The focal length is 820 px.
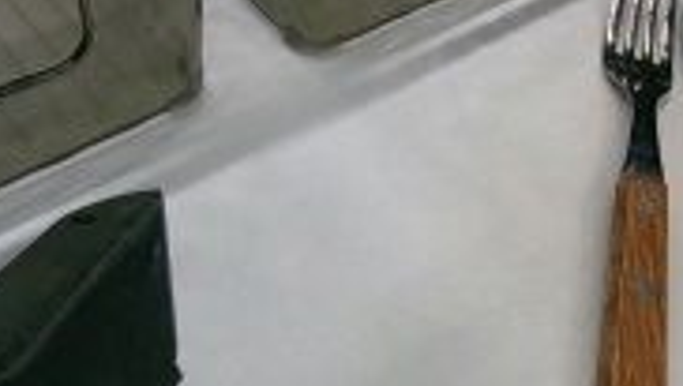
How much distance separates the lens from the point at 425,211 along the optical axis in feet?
0.72

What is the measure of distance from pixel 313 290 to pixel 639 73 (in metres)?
0.14

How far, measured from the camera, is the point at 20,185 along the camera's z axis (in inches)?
8.26

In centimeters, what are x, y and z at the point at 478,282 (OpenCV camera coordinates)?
(3.5, 2.3, 20.6)

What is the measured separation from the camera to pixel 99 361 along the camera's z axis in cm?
8.0

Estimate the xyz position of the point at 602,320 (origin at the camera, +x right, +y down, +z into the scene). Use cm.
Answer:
(6.5, 3.2, 19.7)

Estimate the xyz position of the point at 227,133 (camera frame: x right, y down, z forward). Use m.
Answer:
(-0.031, -0.017, 0.229)

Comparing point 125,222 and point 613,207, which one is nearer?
point 125,222

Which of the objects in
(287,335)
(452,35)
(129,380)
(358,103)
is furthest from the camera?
(452,35)

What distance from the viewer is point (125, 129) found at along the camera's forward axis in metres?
0.22

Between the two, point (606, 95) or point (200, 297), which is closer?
point (200, 297)

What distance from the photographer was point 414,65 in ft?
0.83

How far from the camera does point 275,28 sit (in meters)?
0.26

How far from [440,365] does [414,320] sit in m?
0.01

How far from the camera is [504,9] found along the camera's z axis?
0.28 metres

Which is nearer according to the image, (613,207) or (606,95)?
(613,207)

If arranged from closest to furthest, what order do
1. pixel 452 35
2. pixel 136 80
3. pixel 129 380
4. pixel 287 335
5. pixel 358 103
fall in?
1. pixel 129 380
2. pixel 287 335
3. pixel 136 80
4. pixel 358 103
5. pixel 452 35

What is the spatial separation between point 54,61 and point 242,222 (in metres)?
0.06

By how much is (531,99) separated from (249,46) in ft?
0.29

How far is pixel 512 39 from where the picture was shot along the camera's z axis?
0.877ft

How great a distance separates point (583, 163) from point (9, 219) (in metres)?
0.15

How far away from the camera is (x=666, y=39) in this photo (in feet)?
0.90

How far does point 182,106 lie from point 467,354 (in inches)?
4.13
